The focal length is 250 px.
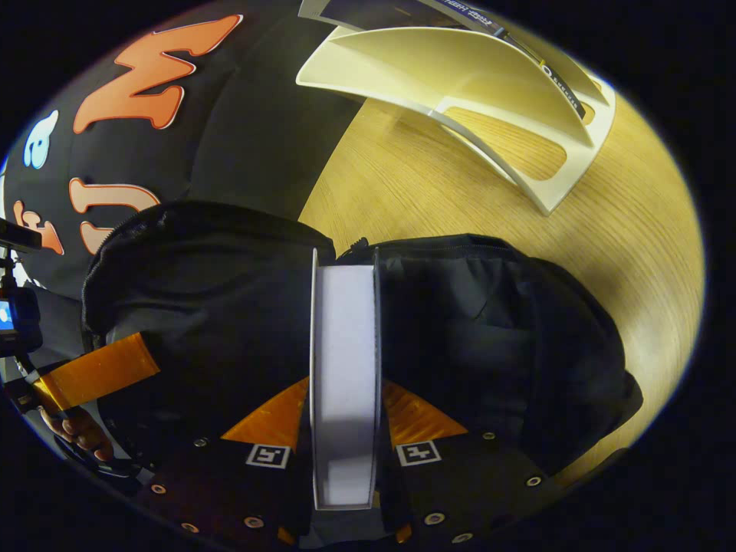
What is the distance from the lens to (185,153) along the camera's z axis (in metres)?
0.356

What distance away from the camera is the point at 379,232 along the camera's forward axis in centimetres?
32.4

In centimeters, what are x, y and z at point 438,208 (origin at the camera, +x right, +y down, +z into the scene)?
(7.4, -7.9, 24.1)

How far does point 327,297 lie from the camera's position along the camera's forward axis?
0.114 m

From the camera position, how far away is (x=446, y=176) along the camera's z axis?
0.232m

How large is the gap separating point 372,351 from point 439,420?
0.048 meters

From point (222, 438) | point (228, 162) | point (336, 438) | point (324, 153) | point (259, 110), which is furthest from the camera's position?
point (324, 153)

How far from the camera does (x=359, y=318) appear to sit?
0.109m

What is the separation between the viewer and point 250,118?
365mm

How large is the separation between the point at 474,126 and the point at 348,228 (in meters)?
0.266

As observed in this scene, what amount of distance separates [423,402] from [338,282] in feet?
0.264

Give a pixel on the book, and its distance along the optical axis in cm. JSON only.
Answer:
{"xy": [345, 368], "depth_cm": 9.9}

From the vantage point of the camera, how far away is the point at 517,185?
0.162 metres

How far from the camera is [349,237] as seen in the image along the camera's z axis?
390mm

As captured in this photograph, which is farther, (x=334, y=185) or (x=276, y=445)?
(x=334, y=185)

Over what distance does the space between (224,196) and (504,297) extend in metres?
0.606

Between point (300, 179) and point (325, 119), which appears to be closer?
point (325, 119)

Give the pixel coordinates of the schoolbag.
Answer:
(495,321)

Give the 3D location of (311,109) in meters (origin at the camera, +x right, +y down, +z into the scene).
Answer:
(-0.104, -0.406, 0.404)
